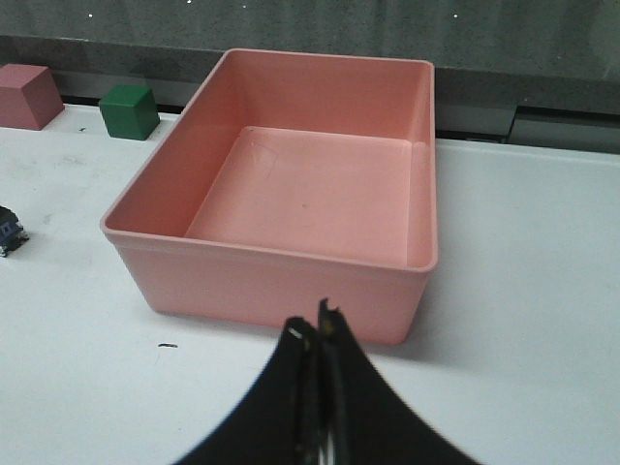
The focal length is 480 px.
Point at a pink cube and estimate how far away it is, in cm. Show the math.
Position in the image: (31, 102)
Endpoints: (31, 65), (31, 129)
Apparent size = 129 - 65 = 64 px
Real size ≈ 8.2 cm
Depth = focal length × real size / apparent size = 480 × 8.2 / 64 = 61.5 cm
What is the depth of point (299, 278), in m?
0.340
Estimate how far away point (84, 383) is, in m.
0.370
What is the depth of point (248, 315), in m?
0.390
